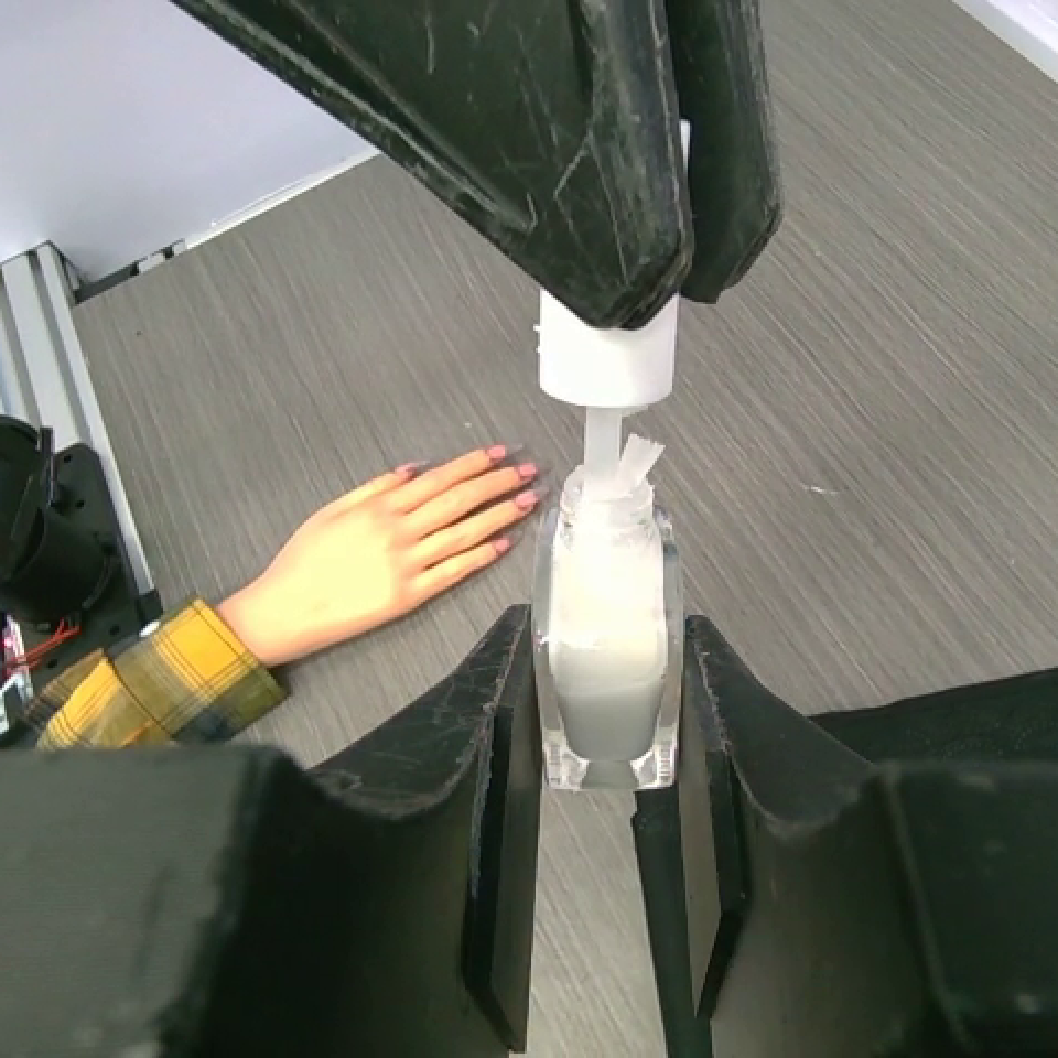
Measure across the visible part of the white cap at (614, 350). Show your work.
True size: about 1.6 cm
Edge pixels: (538, 348), (672, 353)
Size in the image = sqrt((672 - 538)^2 + (353 - 348)^2) = 134 px
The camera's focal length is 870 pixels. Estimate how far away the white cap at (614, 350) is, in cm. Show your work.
Depth = focal length * true size / size in the image = 870 * 1.6 / 134 = 10.4 cm
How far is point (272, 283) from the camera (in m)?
0.625
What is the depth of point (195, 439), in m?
0.573
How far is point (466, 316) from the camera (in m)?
0.586
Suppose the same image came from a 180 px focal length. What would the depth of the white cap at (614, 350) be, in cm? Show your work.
Depth = focal length * true size / size in the image = 180 * 1.6 / 134 = 2.1 cm
